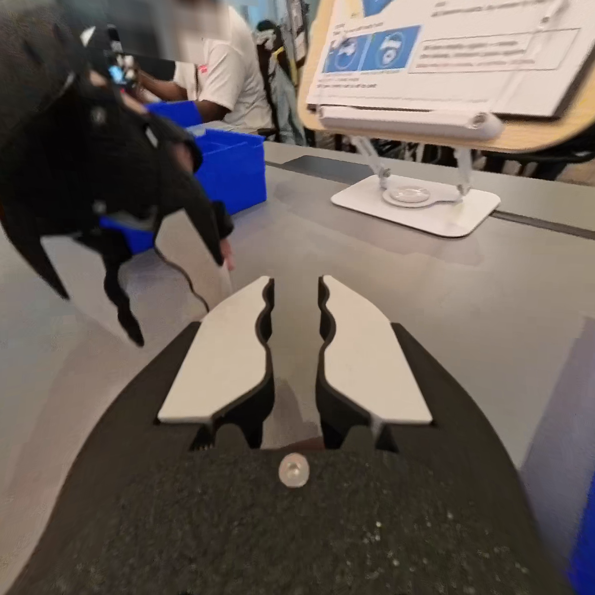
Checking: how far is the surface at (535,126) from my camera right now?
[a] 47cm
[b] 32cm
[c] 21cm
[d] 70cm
[c]
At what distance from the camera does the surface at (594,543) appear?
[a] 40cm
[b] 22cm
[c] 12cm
[c]
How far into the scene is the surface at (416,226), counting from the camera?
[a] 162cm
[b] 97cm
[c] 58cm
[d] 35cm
[d]
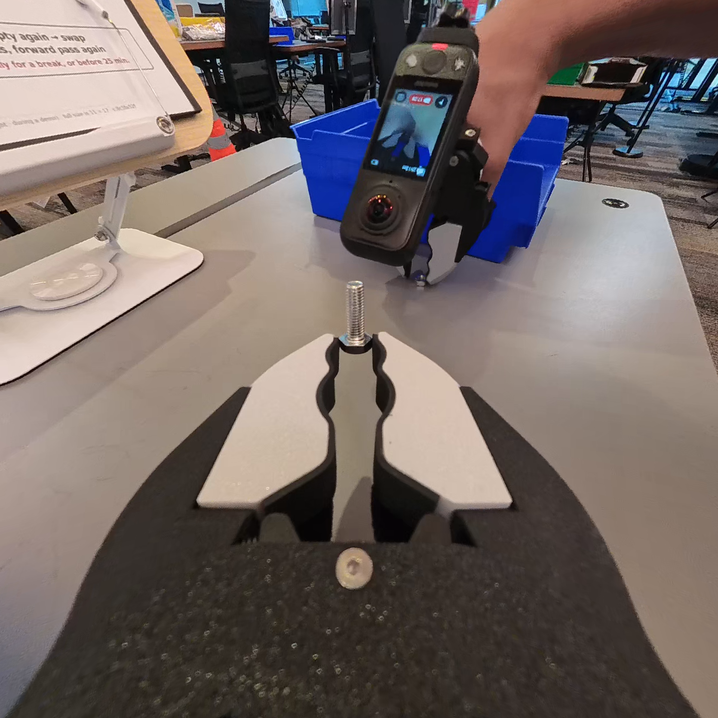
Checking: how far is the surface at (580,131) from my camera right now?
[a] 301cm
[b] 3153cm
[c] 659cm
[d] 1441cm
[a]
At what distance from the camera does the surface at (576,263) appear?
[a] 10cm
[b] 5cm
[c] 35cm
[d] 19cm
[c]
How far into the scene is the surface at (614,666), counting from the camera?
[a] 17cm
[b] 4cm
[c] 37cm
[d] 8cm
[b]
